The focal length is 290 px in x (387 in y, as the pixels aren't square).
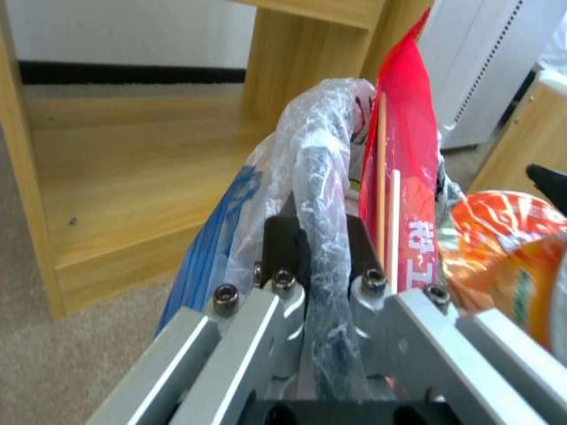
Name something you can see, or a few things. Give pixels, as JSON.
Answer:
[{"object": "wooden stick", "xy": [380, 177]}]

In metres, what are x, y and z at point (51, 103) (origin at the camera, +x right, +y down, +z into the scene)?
(-0.531, -0.195, 0.657)

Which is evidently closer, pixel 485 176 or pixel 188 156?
pixel 188 156

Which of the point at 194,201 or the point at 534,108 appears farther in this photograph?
the point at 534,108

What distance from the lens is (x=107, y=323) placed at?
1.639 ft

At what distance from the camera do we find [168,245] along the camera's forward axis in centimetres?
55.2

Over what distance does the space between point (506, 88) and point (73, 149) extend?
1.884 m

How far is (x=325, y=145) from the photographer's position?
14.1cm

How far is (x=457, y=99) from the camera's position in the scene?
1284mm

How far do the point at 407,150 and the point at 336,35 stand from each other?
0.577 meters

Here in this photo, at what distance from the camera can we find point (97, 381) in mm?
443

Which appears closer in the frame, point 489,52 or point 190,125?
point 190,125

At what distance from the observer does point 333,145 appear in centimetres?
14.5

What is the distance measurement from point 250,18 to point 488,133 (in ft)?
4.832

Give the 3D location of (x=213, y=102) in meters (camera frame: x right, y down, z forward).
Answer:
(-0.215, -0.266, 0.903)

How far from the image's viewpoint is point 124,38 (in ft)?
3.058

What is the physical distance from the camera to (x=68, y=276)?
0.450 m

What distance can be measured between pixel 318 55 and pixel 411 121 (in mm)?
610
